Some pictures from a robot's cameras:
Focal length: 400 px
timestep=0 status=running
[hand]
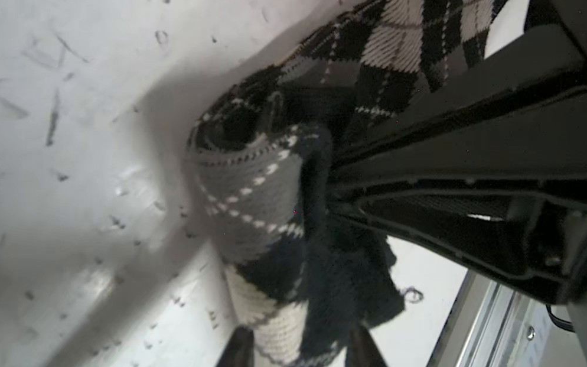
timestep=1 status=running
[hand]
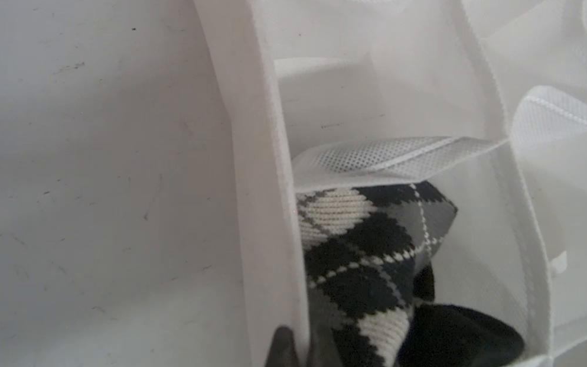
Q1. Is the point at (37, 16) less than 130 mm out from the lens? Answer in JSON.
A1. {"estimate": false}

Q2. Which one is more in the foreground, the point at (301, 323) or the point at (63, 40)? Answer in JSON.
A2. {"estimate": "point at (301, 323)"}

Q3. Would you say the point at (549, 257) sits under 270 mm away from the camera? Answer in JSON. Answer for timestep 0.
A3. {"estimate": true}

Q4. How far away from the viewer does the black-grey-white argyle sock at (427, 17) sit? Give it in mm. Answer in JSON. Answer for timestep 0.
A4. {"estimate_mm": 157}

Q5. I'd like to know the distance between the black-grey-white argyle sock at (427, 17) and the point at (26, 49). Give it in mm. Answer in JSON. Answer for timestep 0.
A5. {"estimate_mm": 140}

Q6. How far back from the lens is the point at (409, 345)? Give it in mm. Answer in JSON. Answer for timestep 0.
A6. {"estimate_mm": 211}

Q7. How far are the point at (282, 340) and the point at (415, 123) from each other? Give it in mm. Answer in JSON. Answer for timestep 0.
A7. {"estimate_mm": 68}

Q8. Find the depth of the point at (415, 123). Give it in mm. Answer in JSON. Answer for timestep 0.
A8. {"estimate_mm": 113}

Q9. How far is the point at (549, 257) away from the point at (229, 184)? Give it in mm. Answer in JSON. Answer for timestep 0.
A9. {"estimate_mm": 90}

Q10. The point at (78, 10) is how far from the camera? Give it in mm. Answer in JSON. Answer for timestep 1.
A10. {"estimate_mm": 190}

